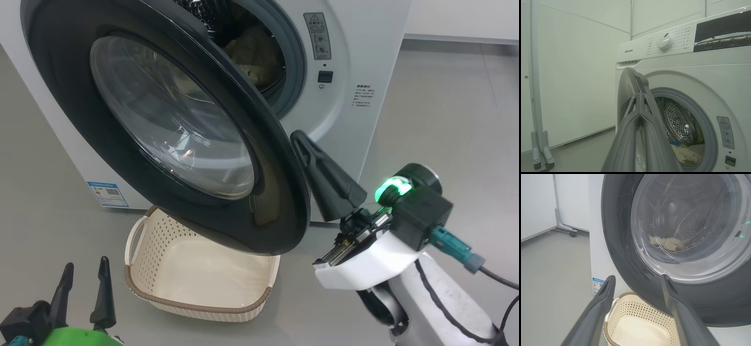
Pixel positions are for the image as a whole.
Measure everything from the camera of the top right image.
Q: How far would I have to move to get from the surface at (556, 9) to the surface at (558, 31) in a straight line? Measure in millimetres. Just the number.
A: 182
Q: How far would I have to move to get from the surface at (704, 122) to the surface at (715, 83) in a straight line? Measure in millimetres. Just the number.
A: 103
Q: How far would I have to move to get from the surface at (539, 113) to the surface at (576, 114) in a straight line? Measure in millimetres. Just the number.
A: 283
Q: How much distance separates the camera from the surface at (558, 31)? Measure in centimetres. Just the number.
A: 97.9
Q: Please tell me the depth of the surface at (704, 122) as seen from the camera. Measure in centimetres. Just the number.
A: 29.6
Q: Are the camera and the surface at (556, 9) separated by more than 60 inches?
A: no
